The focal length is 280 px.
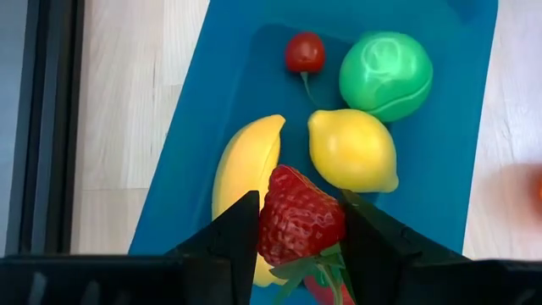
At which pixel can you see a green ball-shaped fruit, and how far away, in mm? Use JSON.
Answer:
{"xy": [385, 75], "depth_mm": 140}

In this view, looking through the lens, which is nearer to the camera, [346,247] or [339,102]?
[346,247]

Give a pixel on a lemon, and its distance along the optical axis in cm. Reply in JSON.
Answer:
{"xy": [351, 150], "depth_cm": 13.6}

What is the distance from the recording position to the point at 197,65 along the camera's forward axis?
0.568 feet

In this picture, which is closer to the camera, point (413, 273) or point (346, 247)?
point (413, 273)

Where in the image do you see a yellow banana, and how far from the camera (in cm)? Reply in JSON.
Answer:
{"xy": [246, 165], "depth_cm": 14.0}

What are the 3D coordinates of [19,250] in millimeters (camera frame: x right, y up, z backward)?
(-130, -49, -139)

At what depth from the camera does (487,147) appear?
18.4 centimetres

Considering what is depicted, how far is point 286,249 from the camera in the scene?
8.5 centimetres

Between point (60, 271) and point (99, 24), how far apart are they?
7.85 inches

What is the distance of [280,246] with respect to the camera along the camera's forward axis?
86 mm

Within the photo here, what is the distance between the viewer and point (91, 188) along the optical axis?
6.46 inches

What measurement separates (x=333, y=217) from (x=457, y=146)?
14.3cm

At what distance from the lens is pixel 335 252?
9.2 cm

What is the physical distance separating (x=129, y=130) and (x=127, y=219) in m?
0.055

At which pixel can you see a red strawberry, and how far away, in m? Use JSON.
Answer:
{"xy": [298, 222], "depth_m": 0.086}

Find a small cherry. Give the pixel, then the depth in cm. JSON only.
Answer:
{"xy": [304, 52], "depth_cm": 16.5}

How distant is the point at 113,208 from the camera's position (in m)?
0.163

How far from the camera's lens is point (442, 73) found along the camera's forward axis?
0.616 feet

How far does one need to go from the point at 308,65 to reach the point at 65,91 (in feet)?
0.484

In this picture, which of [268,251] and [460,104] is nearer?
[268,251]

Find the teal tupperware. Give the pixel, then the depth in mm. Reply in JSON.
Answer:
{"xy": [440, 127], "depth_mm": 182}

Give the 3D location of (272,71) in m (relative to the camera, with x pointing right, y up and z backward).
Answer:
(-0.001, 0.056, -0.182)
